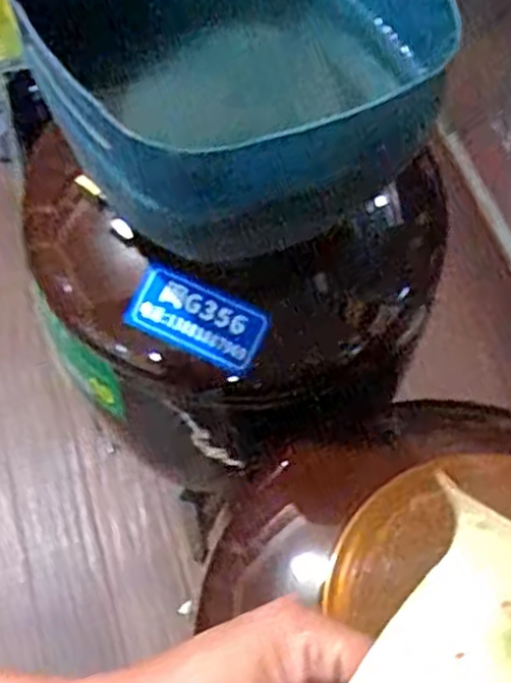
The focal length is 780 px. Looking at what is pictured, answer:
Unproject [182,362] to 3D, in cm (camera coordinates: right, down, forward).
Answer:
(-7.7, 2.6, 84.6)

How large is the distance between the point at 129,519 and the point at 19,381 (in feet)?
1.416

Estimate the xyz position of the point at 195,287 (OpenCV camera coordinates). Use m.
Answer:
(-0.052, -0.045, 0.707)

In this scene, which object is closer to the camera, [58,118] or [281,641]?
[281,641]

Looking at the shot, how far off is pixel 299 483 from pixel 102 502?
58.6 centimetres

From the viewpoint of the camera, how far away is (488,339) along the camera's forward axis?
1.677 metres

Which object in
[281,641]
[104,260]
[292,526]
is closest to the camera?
[281,641]

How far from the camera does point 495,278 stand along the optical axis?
63.93 inches

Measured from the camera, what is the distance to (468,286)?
1654 millimetres

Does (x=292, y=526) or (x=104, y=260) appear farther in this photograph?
(x=104, y=260)

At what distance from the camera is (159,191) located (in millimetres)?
548

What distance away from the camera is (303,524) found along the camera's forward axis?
749 mm

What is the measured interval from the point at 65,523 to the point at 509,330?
3.260 ft

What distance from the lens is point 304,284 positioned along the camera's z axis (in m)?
0.804

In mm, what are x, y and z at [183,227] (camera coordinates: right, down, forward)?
(-51, -79, 580)

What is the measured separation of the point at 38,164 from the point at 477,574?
720 mm

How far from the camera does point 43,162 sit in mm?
845

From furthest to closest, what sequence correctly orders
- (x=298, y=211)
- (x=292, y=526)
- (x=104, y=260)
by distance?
1. (x=104, y=260)
2. (x=292, y=526)
3. (x=298, y=211)

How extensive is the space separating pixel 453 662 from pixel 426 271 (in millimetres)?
586

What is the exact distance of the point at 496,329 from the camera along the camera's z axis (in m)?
1.663

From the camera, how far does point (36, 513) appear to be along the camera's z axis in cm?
145.3

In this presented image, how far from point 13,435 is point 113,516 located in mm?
408
